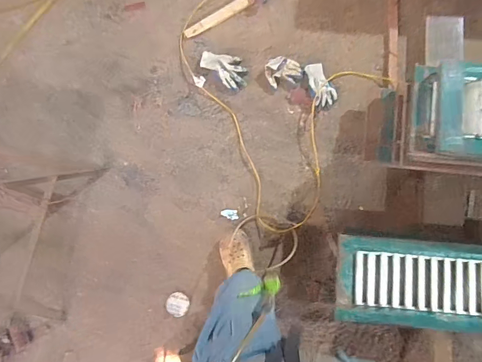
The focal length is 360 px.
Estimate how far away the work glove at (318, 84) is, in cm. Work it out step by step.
Edge pixels: (313, 63), (328, 109)
True size: about 18.8 cm
Size in the image = sqrt((328 - 313)^2 + (109 - 63)^2) = 48 px
Depth = focal length * true size / size in the image = 360 * 18.8 / 48 = 141.0 cm
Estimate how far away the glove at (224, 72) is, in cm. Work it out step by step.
Edge pixels: (199, 63), (247, 74)
True size: about 19.9 cm
Size in the image = sqrt((247 - 199)^2 + (74 - 63)^2) = 49 px
Depth = focal length * true size / size in the image = 360 * 19.9 / 49 = 146.2 cm
